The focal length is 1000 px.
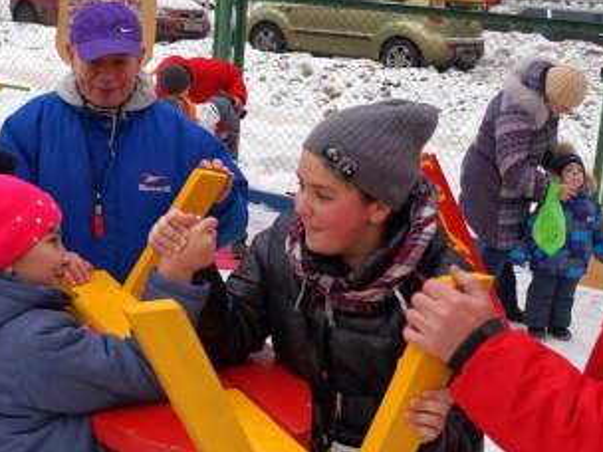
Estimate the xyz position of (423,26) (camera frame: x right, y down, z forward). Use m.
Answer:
(1.19, -1.95, 9.93)

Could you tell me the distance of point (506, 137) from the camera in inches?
217

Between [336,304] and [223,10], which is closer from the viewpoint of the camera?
[336,304]

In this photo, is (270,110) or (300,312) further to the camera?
(270,110)

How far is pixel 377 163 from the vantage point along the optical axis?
5.94ft

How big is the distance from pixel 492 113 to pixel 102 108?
3254 millimetres

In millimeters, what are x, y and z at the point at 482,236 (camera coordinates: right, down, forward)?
(1020, 63, 5709)

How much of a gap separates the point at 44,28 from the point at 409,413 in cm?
1587

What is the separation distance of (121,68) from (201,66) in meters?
3.79

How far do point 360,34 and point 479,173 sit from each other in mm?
6529

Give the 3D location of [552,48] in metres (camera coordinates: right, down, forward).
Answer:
(2.04, -1.44, 8.32)

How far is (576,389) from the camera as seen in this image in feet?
4.45

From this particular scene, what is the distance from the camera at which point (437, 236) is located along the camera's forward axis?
191cm

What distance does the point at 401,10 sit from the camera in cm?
695

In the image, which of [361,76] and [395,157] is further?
[361,76]

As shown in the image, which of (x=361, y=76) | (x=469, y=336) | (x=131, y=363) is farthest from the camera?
(x=361, y=76)

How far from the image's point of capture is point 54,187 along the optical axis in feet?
9.28

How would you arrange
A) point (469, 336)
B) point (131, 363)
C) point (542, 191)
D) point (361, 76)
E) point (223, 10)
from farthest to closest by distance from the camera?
point (361, 76), point (223, 10), point (542, 191), point (131, 363), point (469, 336)

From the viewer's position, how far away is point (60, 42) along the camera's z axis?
22.9 ft

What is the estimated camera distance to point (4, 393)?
5.99 feet

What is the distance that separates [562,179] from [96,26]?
11.4 ft

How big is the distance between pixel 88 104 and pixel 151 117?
20 centimetres

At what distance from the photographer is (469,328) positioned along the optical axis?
143cm
